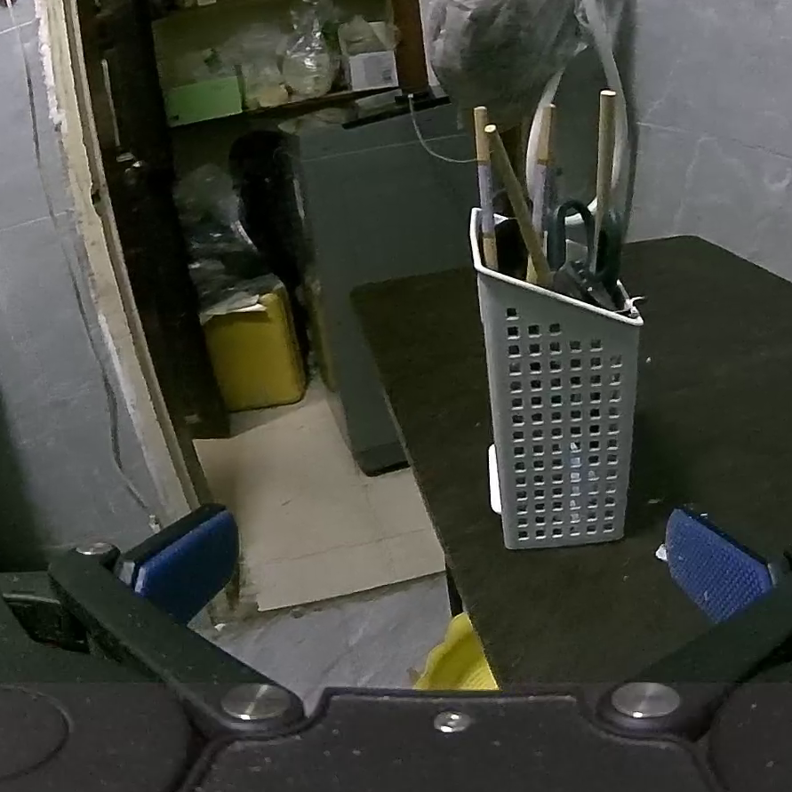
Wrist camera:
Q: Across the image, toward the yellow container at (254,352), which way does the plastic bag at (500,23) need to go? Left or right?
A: Left
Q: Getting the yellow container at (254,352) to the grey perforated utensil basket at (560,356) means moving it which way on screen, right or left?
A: Right
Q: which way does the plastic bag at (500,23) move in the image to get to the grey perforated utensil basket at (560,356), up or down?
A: Down
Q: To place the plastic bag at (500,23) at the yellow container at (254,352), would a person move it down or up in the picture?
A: Down
